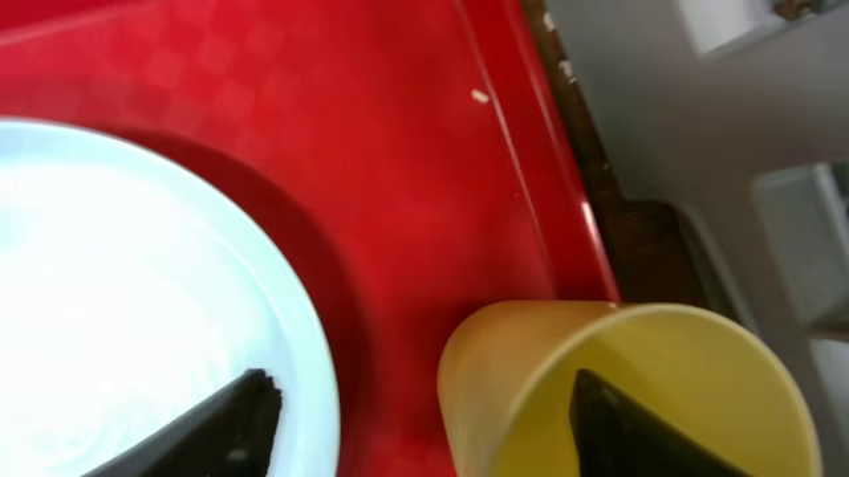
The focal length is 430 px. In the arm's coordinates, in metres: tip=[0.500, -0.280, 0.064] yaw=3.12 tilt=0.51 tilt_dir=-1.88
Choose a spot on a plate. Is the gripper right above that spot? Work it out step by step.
Plate: pixel (154, 300)
Going straight down, the gripper lands at: (396, 336)
Error right in the image: about -0.082 m
Error up in the image: about 0.014 m
Image right, in the arm's axes = (cos(yaw), sin(yaw)) = (cos(3.12), sin(3.12)) = (-1.000, 0.022)
Image up, in the arm's axes = (-sin(yaw), cos(yaw)) = (-0.022, -1.000)
Move = error right * image right + error up * image up = -0.082 * (-1.000, 0.022) + 0.014 * (-0.022, -1.000) = (0.082, -0.016) m
New position = tip + move = (0.500, -0.280) + (0.082, -0.016) = (0.582, -0.296) m
Distance to move = sqrt(0.082^2 + (-0.016)^2) = 0.084 m
Lined up (within 0.02 m)? 0.084 >= 0.02, so no
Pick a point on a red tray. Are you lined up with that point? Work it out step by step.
Red tray: pixel (405, 180)
Going straight down, the gripper lands at: (396, 336)
Error right in the image: about 0.003 m
Error up in the image: about 0.058 m
Image right, in the arm's axes = (cos(yaw), sin(yaw)) = (cos(3.12), sin(3.12)) = (-1.000, 0.022)
Image up, in the arm's axes = (-sin(yaw), cos(yaw)) = (-0.022, -1.000)
Move = error right * image right + error up * image up = 0.003 * (-1.000, 0.022) + 0.058 * (-0.022, -1.000) = (-0.004, -0.058) m
New position = tip + move = (0.500, -0.280) + (-0.004, -0.058) = (0.496, -0.338) m
Distance to move = sqrt((-0.004)^2 + (-0.058)^2) = 0.058 m
Lined up (within 0.02 m)? 0.058 >= 0.02, so no
